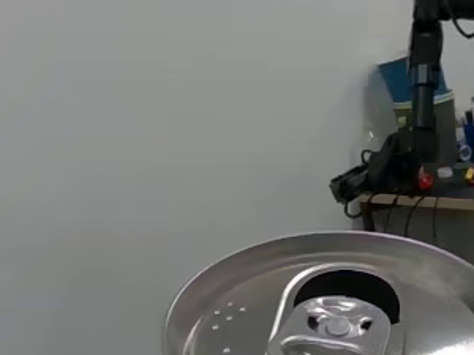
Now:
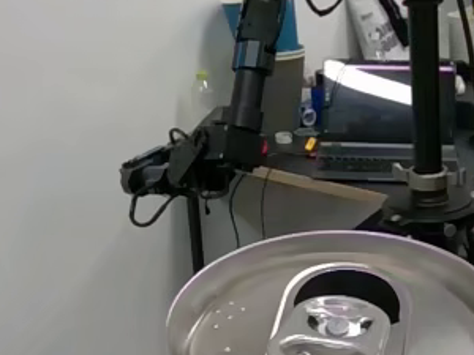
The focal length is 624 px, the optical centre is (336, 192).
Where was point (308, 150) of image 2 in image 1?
[469, 179]
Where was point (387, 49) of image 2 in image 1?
out of view
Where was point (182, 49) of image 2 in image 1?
[348, 108]
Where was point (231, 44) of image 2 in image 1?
[388, 97]
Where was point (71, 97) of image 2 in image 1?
[267, 157]
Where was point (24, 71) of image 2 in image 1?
[231, 141]
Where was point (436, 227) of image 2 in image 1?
out of view
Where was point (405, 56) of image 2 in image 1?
out of view
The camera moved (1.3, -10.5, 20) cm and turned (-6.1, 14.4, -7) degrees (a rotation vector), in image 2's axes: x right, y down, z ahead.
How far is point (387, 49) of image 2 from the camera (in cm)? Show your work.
Match in image 1: out of view, so can't triangulate
Depth by eye ≈ 229.5 cm
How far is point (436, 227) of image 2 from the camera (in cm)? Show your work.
Match in image 1: out of view, so can't triangulate
Depth by eye ≈ 66.1 cm
